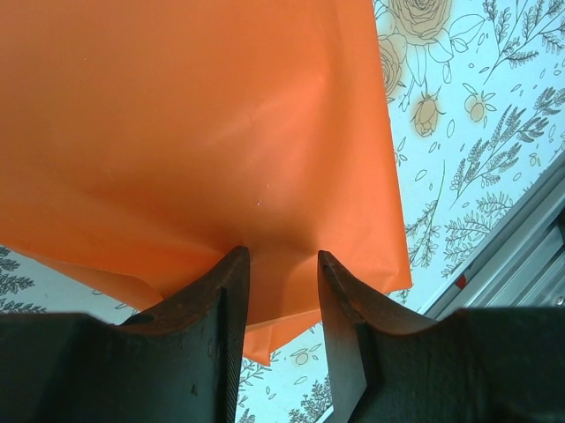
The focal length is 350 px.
How far is it from pixel 217,215 over to pixel 39,78 in centimetres? Tell me briefly. My estimate is 7.7 centimetres.
Answer this for the image: pixel 447,219 closer to the camera than pixel 98,249? True or false? false
Does the camera see pixel 217,215 at a greater distance than pixel 92,102? True or false? true
Quick one: depth of pixel 39,78 in centimetres? Tell me briefly. Approximately 11.3 centimetres.
How far back from the lens is pixel 354,122 in centimetres? Tell me briefly. Maybe 15.7 centimetres.
Estimate depth: pixel 222,235. In centimetres, please. Tell me briefly. That's 14.9 centimetres.
